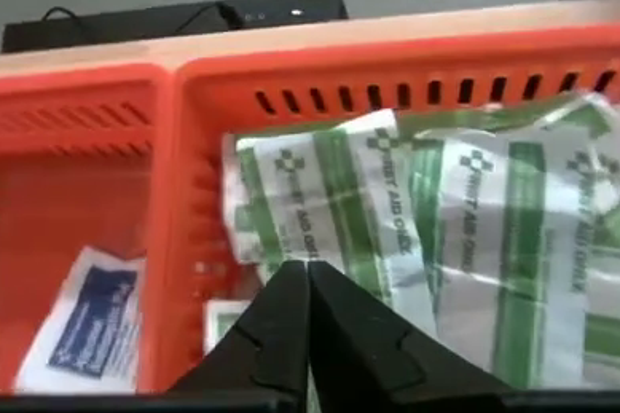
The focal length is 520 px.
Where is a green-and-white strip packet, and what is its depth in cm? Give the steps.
Position in the image: (325, 176)
Endpoints: (264, 249), (411, 220)
Span in pixels = sqrt((411 - 264)^2 + (249 - 220)^2) = 150 px
Physical span ≈ 3.4 cm
Distance = focal length * physical span / span in pixels = 520 * 3.4 / 150 = 11.8 cm
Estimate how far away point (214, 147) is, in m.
0.132
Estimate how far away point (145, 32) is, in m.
0.591
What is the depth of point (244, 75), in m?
0.120
